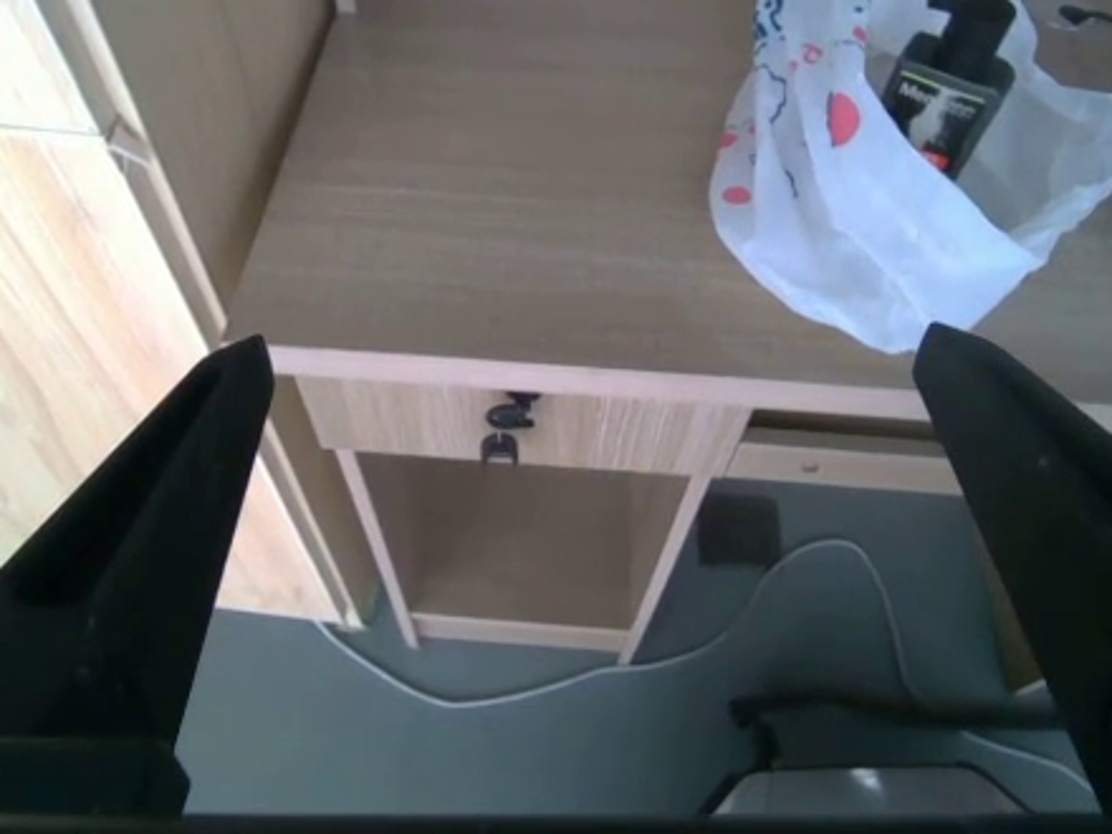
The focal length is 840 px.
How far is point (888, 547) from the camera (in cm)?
116.4
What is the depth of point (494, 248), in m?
0.519
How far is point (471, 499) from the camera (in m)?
1.077
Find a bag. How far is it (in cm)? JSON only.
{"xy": [893, 140], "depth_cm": 41.2}
